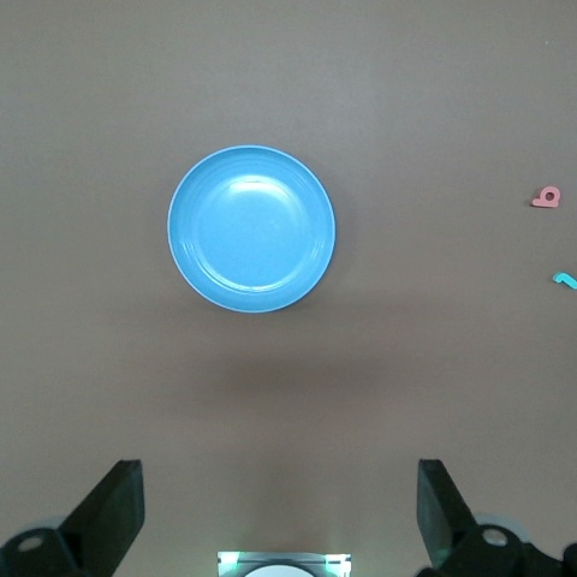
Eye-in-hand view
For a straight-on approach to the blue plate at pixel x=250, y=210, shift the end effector 0.064m to the left and 0.127m up.
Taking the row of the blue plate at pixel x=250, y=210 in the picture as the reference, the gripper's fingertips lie below it.
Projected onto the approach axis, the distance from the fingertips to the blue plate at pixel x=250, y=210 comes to 0.411m.
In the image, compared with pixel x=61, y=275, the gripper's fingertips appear lower.
